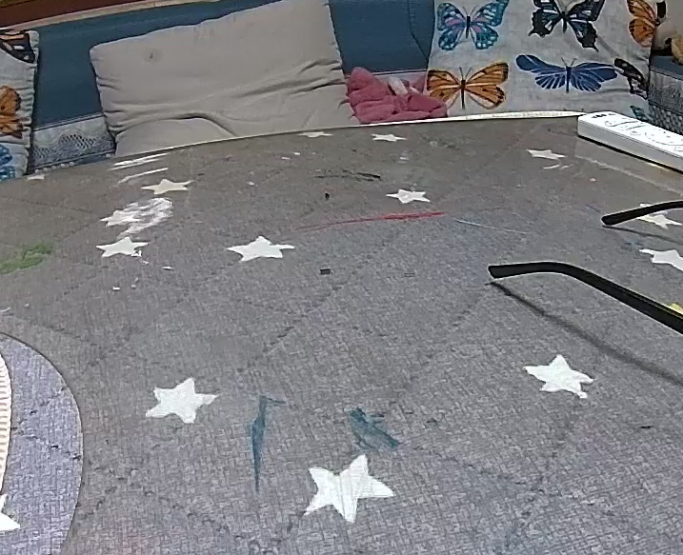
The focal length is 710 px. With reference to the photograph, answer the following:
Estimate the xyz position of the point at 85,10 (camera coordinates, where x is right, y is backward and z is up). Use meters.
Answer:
(-0.724, -1.848, 0.786)

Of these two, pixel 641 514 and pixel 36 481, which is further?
pixel 36 481

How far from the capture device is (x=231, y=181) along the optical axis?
1.434ft

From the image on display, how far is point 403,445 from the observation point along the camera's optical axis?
0.684 ft

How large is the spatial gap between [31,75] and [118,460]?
1.67m

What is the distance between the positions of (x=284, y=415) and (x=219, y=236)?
0.16 metres

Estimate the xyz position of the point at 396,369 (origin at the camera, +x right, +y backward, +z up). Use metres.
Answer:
(0.019, -0.245, -0.032)

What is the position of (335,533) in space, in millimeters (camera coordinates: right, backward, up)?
(-2, -177, -66)

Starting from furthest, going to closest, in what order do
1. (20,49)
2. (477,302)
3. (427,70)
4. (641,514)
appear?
(427,70) > (20,49) > (477,302) > (641,514)

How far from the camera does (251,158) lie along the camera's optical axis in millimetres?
484

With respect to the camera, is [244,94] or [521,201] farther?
[244,94]

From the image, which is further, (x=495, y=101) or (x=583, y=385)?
(x=495, y=101)

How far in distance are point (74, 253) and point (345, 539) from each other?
9.50 inches

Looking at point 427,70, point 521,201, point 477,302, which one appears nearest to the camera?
point 477,302

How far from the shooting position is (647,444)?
0.668 feet

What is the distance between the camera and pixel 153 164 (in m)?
0.49

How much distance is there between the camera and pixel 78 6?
1878 mm

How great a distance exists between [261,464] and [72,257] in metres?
0.20

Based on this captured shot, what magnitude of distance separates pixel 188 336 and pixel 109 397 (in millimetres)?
45

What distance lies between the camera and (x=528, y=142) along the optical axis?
511mm

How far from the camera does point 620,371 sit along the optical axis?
9.46 inches

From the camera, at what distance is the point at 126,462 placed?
8.16 inches

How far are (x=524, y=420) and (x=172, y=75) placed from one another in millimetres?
1603
